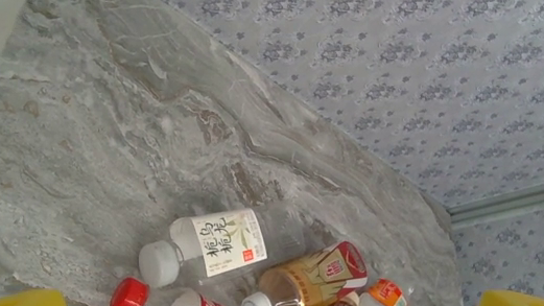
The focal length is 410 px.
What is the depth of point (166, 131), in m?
0.465
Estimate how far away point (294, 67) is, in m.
0.637
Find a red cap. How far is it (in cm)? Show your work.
Location: (131, 295)
Edges: (115, 291), (143, 305)
Span in pixels = sqrt((143 - 115)**2 + (305 - 291)**2) = 31 px
Real span ~ 2.6 cm
Distance from the camera = focal length * real span / span in pixels = 410 * 2.6 / 31 = 34.4 cm
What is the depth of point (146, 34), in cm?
49.1
